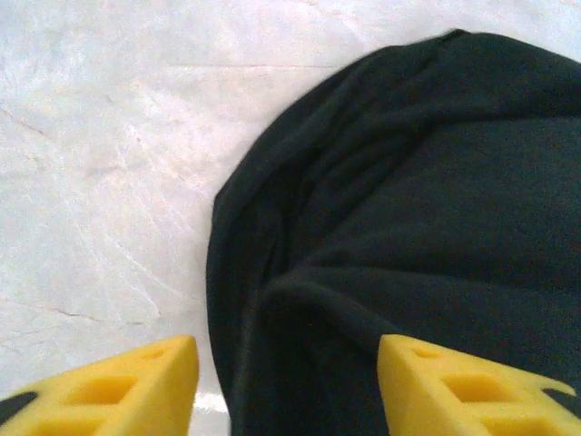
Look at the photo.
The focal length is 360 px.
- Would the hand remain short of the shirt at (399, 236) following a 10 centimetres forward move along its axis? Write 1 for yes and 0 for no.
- 0
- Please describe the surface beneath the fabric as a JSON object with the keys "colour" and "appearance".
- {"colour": "pale greyish white", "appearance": "creased, with thin irregular lines"}
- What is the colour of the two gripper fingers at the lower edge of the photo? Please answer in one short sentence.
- The gripper fingers are yellow.
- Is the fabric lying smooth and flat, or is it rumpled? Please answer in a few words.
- Rumpled, with several folds
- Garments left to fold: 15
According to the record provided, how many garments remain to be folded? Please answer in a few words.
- 15 garments
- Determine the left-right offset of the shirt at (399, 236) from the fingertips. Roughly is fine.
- Right: 5 centimetres.
